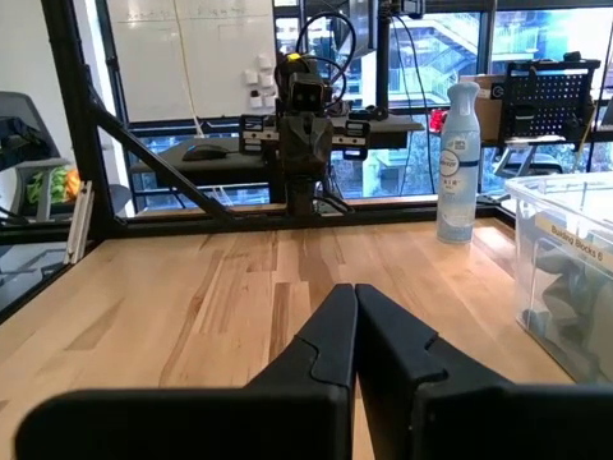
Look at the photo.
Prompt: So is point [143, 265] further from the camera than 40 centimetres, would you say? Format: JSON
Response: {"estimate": true}

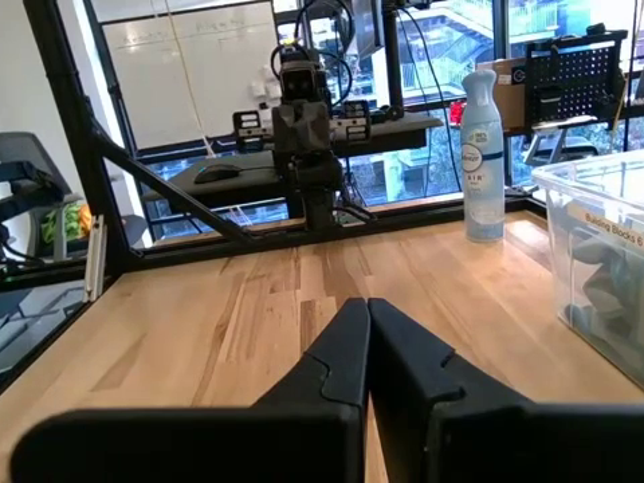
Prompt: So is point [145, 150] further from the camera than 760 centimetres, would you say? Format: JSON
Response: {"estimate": false}

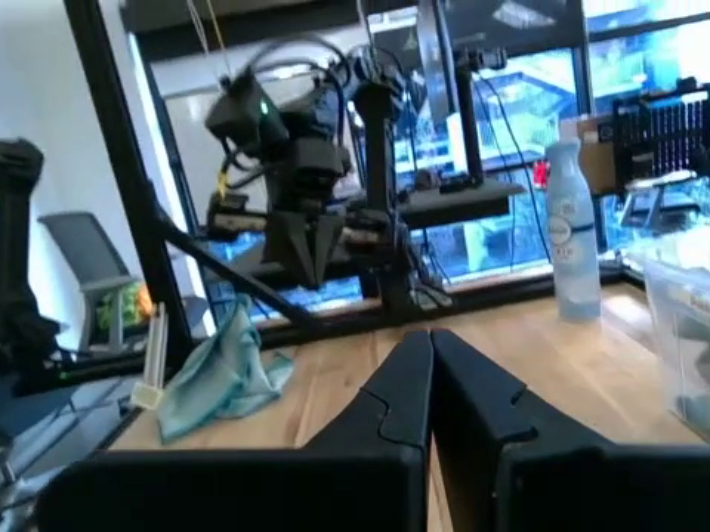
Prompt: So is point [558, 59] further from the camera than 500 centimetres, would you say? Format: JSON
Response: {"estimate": false}

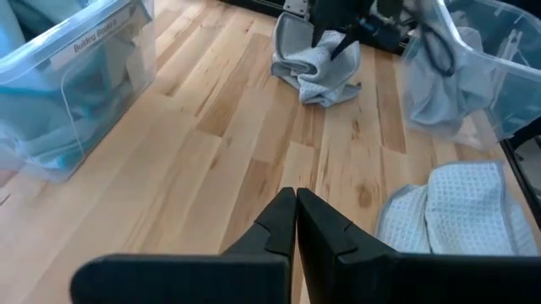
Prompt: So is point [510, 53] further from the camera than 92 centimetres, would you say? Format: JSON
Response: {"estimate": false}

